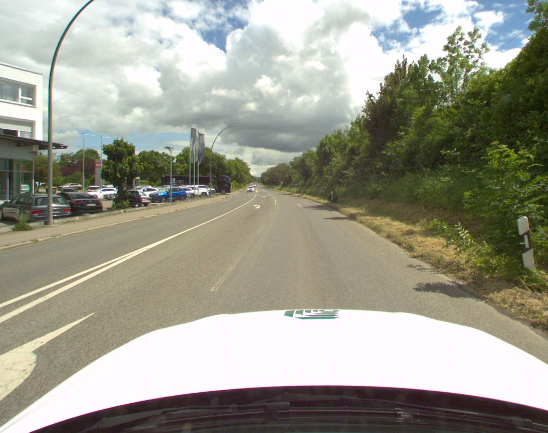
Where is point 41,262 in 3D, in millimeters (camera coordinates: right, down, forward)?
(-4864, 926, 7809)

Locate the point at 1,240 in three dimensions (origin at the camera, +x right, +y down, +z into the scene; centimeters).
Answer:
(-803, 65, 1100)

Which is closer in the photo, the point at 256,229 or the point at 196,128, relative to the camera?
the point at 256,229

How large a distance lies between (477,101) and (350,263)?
8.51 meters

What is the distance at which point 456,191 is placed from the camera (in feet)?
29.5

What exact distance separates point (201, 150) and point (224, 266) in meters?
43.5

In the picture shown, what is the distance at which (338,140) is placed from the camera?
50939 mm

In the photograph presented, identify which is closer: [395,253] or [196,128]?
[395,253]

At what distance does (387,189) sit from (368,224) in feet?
16.1

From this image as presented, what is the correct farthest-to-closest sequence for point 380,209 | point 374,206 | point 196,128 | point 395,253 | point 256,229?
point 196,128 > point 374,206 > point 380,209 > point 256,229 > point 395,253

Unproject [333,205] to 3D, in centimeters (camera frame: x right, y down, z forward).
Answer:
(410, -76, 2204)

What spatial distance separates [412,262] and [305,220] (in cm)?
840

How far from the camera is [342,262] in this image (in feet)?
21.2

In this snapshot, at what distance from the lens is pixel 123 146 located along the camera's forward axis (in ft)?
79.8

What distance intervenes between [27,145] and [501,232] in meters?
32.8

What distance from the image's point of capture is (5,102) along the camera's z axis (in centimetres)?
2752

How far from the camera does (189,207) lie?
2718 centimetres

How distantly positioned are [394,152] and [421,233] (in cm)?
1157

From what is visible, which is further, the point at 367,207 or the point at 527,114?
the point at 367,207

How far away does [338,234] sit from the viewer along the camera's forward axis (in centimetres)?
1011

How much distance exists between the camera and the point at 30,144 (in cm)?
2783

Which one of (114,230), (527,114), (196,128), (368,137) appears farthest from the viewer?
(196,128)

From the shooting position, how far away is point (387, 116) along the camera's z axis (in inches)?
821
